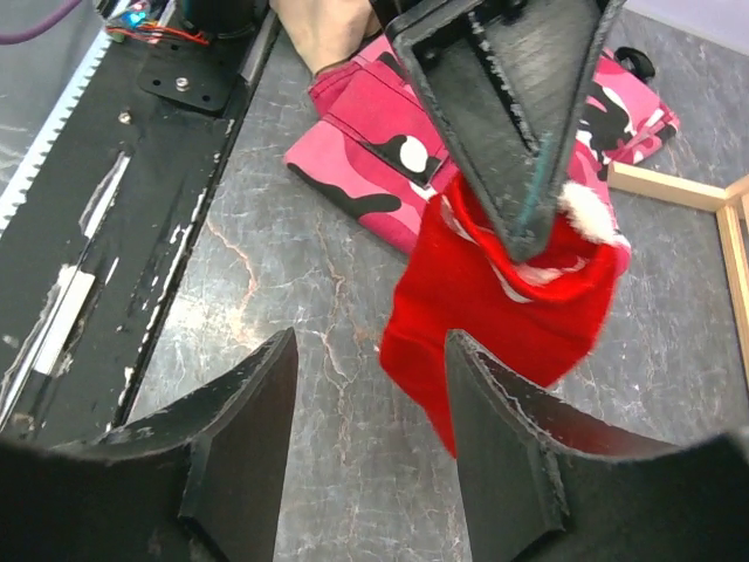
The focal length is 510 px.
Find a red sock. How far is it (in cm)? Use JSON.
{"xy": [529, 307], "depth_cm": 17.7}
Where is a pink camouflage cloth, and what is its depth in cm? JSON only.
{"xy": [370, 157], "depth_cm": 40.1}
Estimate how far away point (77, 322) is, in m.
0.334
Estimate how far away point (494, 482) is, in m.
0.090
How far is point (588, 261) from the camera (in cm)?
16.5
